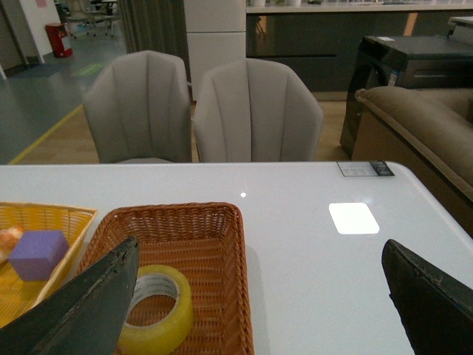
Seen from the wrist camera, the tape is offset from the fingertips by 10.1 cm left.
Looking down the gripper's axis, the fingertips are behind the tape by 13.5 cm.
